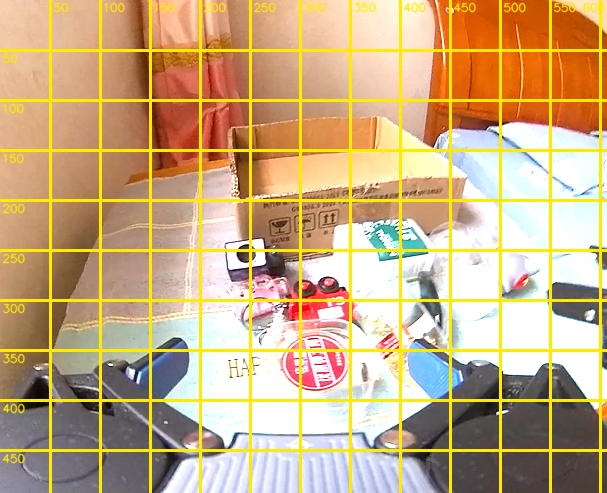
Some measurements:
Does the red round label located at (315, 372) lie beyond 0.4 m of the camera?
No.
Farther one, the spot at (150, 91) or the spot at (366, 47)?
That's the spot at (366, 47).
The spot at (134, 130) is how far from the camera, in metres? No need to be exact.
It's roughly 0.69 m from the lens.
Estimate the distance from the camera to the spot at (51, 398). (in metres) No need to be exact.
Depth: 0.07 m.
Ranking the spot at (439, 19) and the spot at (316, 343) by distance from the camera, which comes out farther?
The more distant is the spot at (439, 19).
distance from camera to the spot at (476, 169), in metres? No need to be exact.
It's 0.87 m away.
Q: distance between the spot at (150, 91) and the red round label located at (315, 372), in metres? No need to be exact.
The distance is about 0.85 m.
